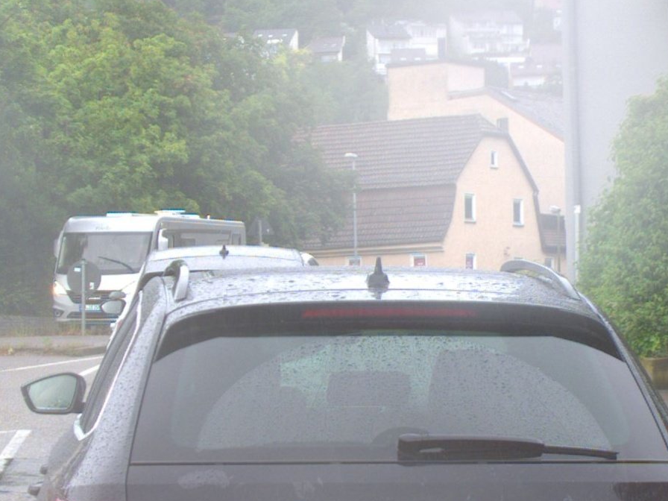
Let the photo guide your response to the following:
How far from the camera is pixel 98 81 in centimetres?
6220

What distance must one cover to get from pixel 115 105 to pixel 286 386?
56358 mm

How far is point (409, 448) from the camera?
5311mm

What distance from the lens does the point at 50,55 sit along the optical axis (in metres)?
56.2

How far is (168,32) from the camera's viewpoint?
79426 millimetres

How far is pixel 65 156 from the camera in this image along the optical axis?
197 ft

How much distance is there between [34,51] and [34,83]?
169 cm

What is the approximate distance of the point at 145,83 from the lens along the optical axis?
7059 cm

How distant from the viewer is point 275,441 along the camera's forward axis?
532 cm

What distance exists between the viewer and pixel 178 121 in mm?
61512

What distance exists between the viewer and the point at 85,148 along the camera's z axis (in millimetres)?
60721

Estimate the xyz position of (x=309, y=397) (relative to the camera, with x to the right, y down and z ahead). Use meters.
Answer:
(-0.05, 0.30, 5.29)

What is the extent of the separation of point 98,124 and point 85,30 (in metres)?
7.49

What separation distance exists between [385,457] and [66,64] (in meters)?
52.1

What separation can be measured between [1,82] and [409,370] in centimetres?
4952

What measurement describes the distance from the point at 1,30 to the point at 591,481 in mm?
49228

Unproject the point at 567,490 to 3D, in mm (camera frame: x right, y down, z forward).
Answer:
(477, 487, 5219)

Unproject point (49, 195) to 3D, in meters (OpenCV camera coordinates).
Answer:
(-6.40, -1.22, 57.36)
